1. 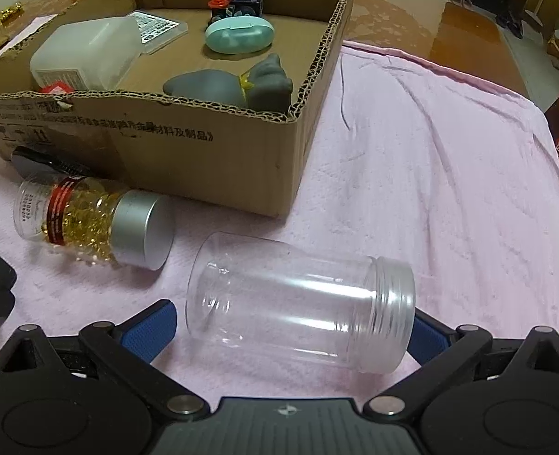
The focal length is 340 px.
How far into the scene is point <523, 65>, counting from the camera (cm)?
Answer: The distance from the camera to point <523, 65> comes out to 186.9cm.
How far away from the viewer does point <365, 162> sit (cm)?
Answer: The photo places point <365, 162> at a depth of 22.5cm.
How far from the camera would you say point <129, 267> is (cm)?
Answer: The range from the camera to point <129, 267> is 18.4cm.
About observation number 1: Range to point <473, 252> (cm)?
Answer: Point <473, 252> has a depth from the camera of 19.0cm.
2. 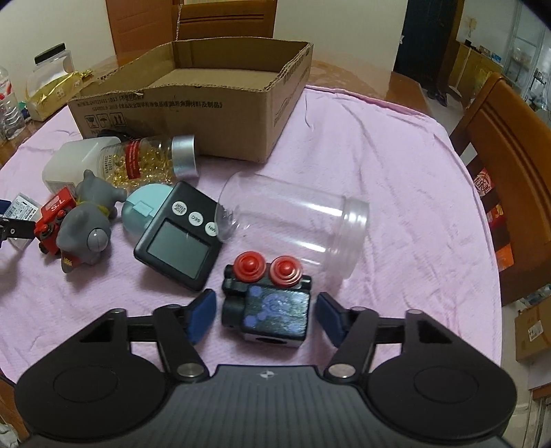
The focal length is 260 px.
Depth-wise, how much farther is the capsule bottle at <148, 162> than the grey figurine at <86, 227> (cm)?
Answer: The depth of the capsule bottle at <148, 162> exceeds that of the grey figurine at <86, 227> by 4.7cm.
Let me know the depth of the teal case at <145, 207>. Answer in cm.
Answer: The camera is separated from the teal case at <145, 207> by 18.1cm.
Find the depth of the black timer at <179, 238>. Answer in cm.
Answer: The distance from the camera to the black timer at <179, 238> is 16.7cm.
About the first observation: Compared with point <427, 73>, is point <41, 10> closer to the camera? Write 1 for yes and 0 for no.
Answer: 0
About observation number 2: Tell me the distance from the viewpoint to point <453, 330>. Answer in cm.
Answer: Seen from the camera, point <453, 330> lies at a depth of 14.5cm.
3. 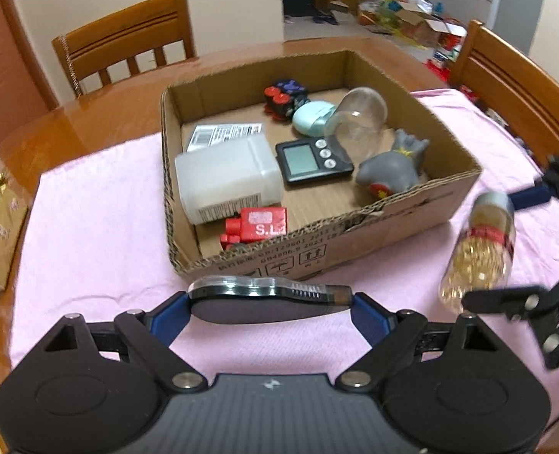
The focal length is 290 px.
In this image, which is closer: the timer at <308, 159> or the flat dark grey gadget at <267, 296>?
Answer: Of the flat dark grey gadget at <267, 296> and the timer at <308, 159>, the one nearer the lens is the flat dark grey gadget.
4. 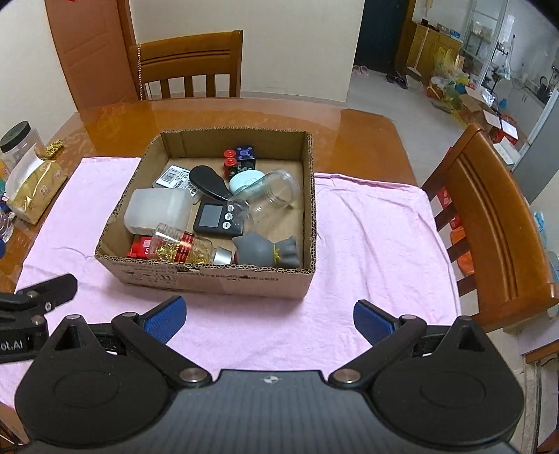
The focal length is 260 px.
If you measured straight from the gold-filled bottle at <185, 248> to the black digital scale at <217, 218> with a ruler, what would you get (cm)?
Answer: The Euclidean distance from the gold-filled bottle at <185, 248> to the black digital scale at <217, 218> measures 8.8cm.
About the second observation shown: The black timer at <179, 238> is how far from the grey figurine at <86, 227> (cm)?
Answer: As the crow flies, the grey figurine at <86, 227> to the black timer at <179, 238> is 7.0cm.
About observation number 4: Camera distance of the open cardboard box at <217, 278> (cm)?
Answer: The open cardboard box at <217, 278> is at a depth of 27.3cm.
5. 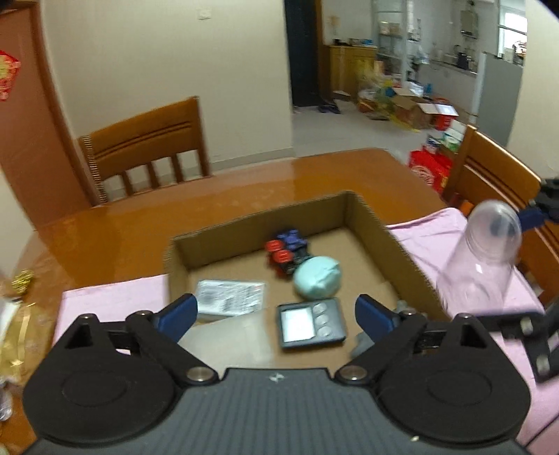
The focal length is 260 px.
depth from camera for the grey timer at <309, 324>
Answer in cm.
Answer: The distance from the camera to the grey timer at <309, 324> is 26.3cm.
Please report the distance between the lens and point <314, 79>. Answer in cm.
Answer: The scene depth at point <314, 79> is 340.1cm.
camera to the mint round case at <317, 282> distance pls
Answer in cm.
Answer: From where the picture was taken, the mint round case at <317, 282> is about 29.3cm away.
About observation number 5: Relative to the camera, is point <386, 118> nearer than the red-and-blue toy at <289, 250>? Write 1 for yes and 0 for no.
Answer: 0
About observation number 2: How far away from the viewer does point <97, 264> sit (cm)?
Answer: Point <97, 264> has a depth from the camera of 17.5cm.
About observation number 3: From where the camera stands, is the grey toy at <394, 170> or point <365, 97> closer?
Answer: From the camera's viewpoint, the closer of the grey toy at <394, 170> and point <365, 97> is the grey toy at <394, 170>.
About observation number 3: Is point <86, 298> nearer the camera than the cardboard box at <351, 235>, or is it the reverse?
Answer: Checking point <86, 298> against the cardboard box at <351, 235>, the one with less depth is the cardboard box at <351, 235>.
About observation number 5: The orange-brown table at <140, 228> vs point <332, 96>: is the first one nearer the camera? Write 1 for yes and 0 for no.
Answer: 1
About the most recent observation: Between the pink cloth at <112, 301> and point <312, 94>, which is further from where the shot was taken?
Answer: As for point <312, 94> and the pink cloth at <112, 301>, the farther away is point <312, 94>.
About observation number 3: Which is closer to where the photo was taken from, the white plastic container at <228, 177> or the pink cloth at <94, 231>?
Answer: In the comparison between the white plastic container at <228, 177> and the pink cloth at <94, 231>, the closer to the camera is the white plastic container.
